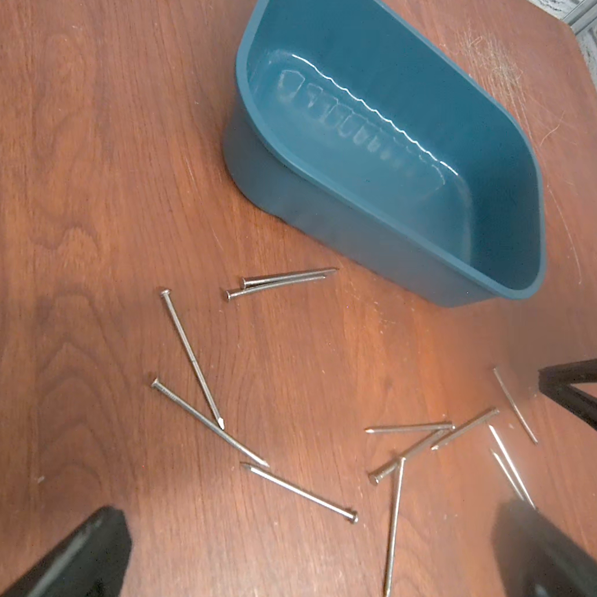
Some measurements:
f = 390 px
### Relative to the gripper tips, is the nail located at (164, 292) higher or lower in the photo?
higher

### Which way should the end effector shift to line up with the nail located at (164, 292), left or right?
left

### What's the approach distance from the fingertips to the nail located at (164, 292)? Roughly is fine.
5 in

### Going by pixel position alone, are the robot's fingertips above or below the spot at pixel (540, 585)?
above

